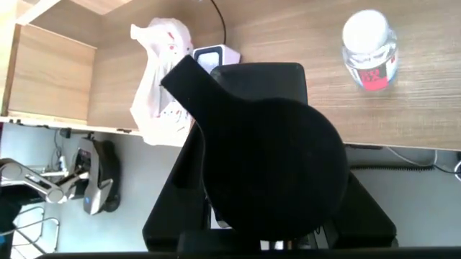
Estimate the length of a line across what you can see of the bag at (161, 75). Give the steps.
True span ≈ 33.5 cm
Opposite edges: (161, 19), (161, 144)
Span in pixels = 144 − 19 = 125 px
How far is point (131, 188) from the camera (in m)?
1.873
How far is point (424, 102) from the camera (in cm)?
34.2
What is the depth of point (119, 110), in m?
0.816
